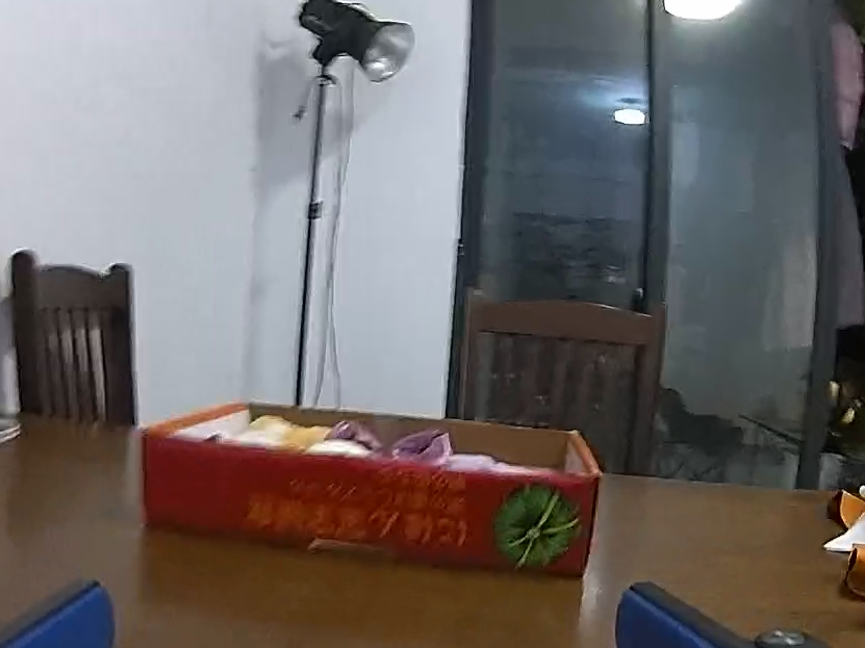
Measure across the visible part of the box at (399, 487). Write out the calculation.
Physical size ≈ 32.4 cm
Edges: (142, 466), (595, 504)
Size in pixels = √((595 - 142)² + (504 - 466)²) = 455 px
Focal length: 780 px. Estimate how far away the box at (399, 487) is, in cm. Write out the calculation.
Depth = focal length × physical size / size in pixels = 780 × 32.4 / 455 = 55.5 cm
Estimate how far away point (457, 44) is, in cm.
212.0
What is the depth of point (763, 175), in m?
2.10
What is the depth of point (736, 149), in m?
2.10
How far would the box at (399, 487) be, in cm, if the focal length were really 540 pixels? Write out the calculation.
Depth = focal length × physical size / size in pixels = 540 × 32.4 / 455 = 38.5 cm
